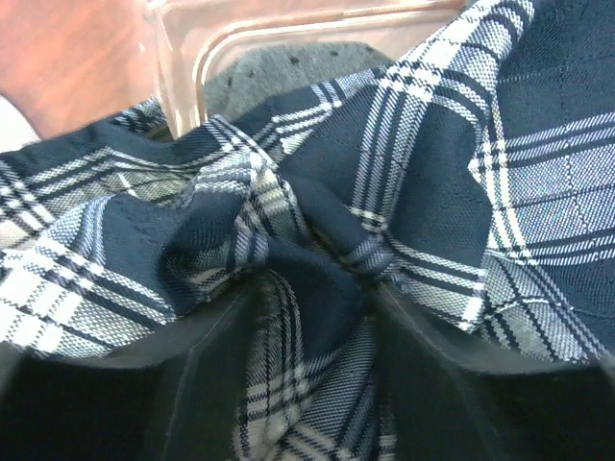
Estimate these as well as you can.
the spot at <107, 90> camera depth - 0.202 meters.
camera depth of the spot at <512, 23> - 0.125 meters.
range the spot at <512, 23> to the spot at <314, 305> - 0.115 meters.
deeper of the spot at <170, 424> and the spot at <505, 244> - The spot at <505, 244>.
